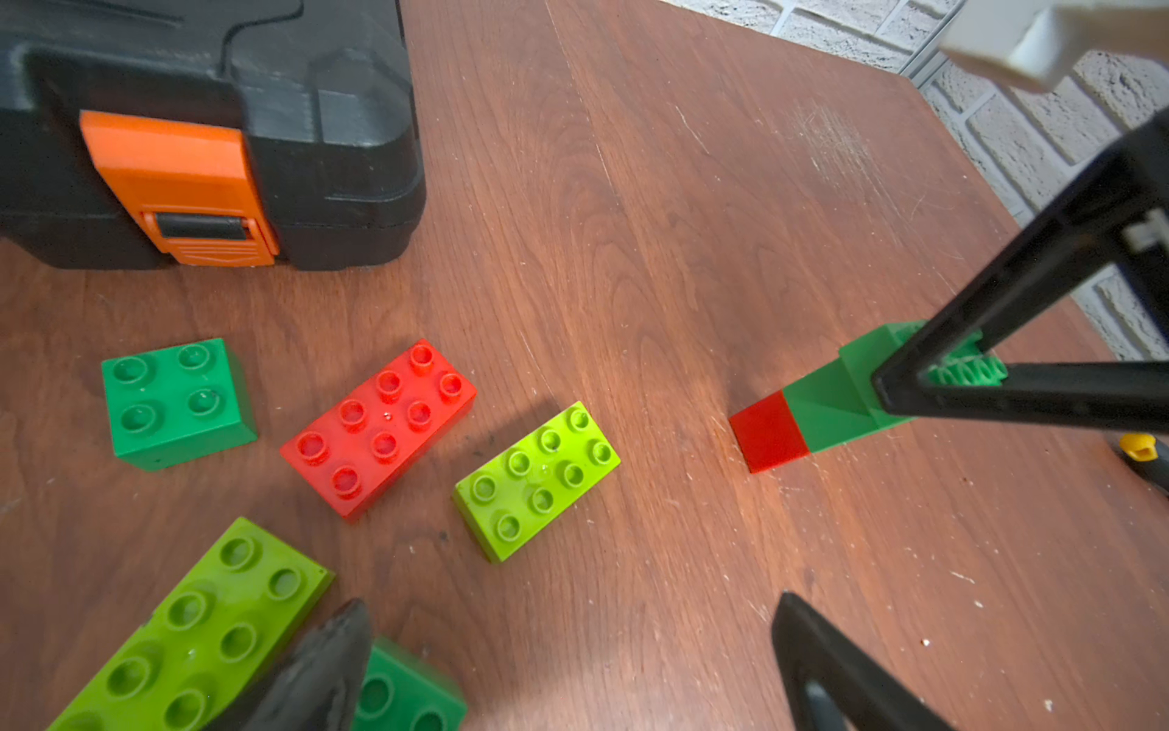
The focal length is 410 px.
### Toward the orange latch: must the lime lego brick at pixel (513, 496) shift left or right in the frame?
Left

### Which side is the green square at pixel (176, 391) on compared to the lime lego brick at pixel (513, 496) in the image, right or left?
Left

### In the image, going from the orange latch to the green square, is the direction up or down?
Down

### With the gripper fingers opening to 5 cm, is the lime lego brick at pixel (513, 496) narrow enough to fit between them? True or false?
True

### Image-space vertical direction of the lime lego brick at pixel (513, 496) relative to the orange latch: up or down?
Down

